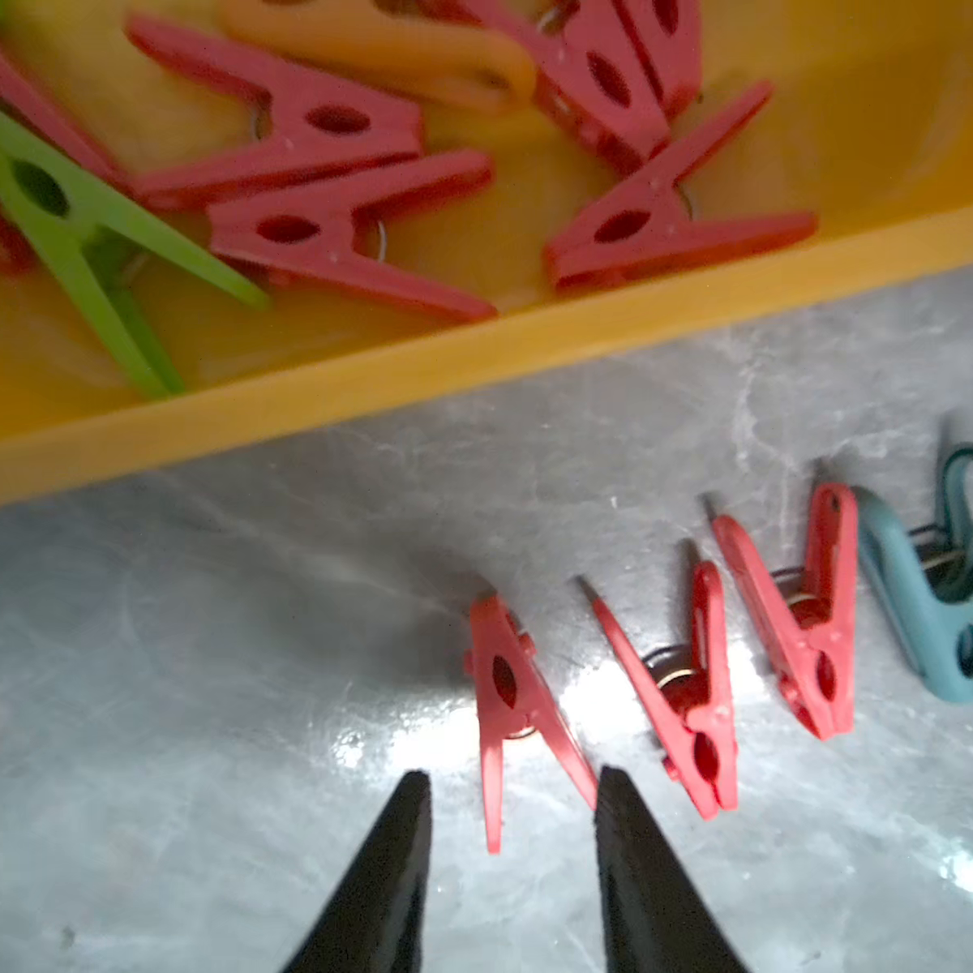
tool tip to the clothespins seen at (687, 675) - 5.5 centimetres
